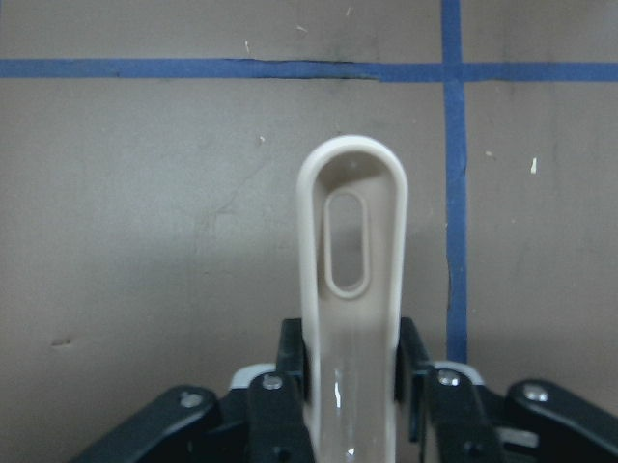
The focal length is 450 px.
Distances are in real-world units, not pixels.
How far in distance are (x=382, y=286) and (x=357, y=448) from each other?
66mm

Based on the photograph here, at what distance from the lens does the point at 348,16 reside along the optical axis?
0.751 ft

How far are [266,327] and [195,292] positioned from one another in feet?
0.13

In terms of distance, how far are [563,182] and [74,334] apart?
0.832 ft

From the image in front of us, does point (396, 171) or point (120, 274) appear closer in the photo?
point (396, 171)

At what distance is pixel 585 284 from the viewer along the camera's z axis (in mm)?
221

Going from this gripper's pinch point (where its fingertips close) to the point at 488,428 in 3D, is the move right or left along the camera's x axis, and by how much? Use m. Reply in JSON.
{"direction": "right", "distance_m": 0.020}

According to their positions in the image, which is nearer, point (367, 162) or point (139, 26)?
point (367, 162)

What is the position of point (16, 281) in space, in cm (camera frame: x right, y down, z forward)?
(-15.0, 2.5, 22.5)

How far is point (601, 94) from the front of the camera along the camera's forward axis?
0.23m

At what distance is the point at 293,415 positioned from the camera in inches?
3.48

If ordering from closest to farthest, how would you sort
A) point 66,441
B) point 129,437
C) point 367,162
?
point 129,437, point 367,162, point 66,441

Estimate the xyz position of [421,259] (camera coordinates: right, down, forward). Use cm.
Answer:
(5.2, 1.5, 22.3)

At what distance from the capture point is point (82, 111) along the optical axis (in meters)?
0.23

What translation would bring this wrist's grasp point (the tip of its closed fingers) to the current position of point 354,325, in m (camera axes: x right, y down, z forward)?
(0.002, -0.006, -0.005)

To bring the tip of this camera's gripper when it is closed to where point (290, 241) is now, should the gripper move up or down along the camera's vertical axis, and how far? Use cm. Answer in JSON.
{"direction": "up", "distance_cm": 3.3}

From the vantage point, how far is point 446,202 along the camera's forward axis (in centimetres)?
22.4

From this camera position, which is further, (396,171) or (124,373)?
(124,373)

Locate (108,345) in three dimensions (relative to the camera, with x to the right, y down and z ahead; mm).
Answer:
(-103, 57, 223)

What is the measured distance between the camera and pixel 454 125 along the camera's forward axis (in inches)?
8.88

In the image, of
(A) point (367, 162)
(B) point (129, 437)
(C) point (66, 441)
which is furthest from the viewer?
(C) point (66, 441)

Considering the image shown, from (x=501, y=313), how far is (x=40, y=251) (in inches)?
9.10

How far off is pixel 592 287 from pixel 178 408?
206 mm

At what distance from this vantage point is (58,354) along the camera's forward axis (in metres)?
0.22

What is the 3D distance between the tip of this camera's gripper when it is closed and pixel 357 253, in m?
0.07

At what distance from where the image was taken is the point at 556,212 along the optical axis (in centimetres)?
22.3

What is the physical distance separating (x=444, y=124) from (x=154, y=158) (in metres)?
0.15
